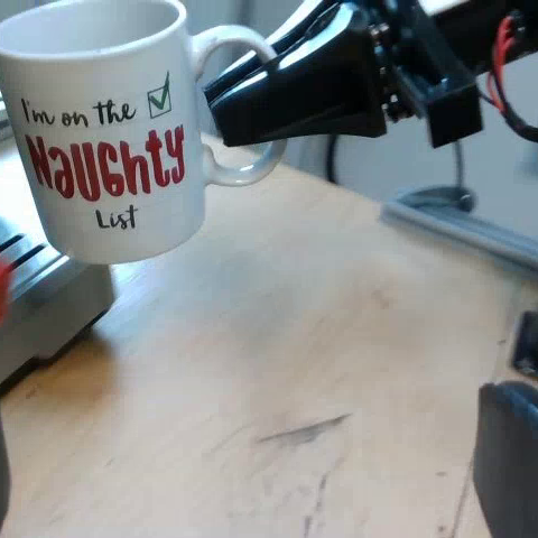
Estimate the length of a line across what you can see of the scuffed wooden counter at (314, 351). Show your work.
Physical span ≈ 31.2 cm
Edge pixels: (71, 351), (508, 351)
Span in the image = 508 - 71 = 437 px
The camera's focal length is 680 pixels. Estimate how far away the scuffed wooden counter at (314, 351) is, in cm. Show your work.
Distance from the camera = focal length * physical span / span in the image = 680 * 31.2 / 437 = 48.5 cm
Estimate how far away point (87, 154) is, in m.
0.276
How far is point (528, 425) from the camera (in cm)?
9.9
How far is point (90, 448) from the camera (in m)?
0.364
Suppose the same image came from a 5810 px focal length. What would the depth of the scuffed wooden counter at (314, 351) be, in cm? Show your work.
Distance from the camera = focal length * physical span / span in the image = 5810 * 31.2 / 437 = 414.8 cm
